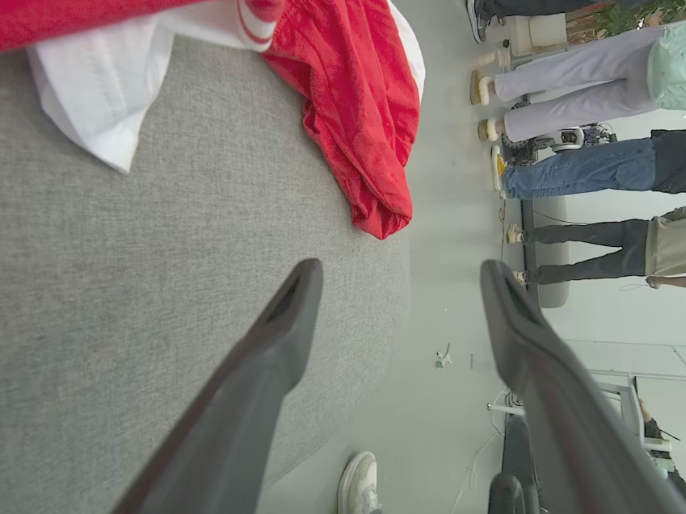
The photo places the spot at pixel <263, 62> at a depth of 23.3 centimeters.
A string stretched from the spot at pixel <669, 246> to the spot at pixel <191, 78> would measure 236.3 centimeters.
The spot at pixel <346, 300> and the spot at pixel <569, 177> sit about 201.7 centimeters from each other.
